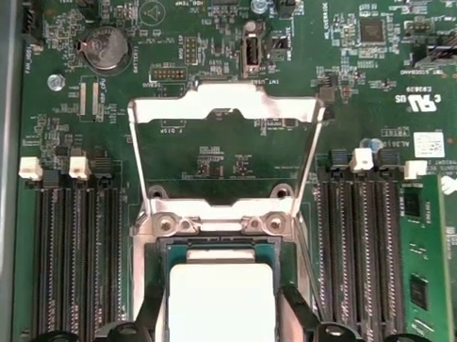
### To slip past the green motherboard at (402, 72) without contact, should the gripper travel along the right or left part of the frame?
left

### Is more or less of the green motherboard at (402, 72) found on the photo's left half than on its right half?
less

